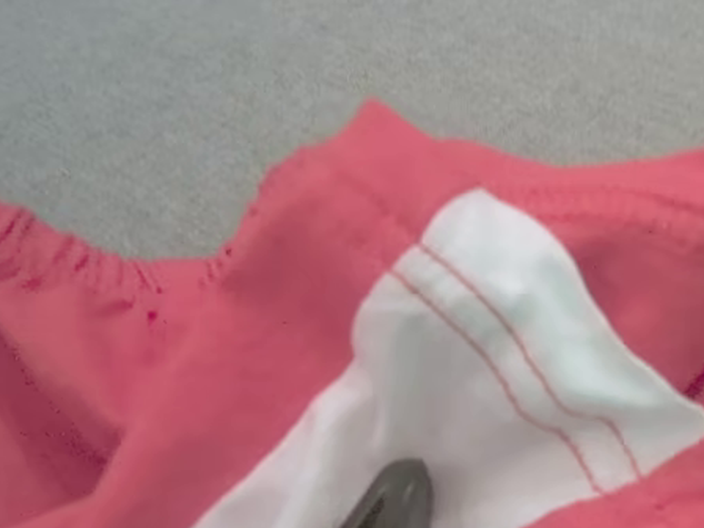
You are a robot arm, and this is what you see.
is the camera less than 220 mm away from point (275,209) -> yes
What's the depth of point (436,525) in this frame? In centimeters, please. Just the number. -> 9.7
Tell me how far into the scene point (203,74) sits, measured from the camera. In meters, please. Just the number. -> 0.274
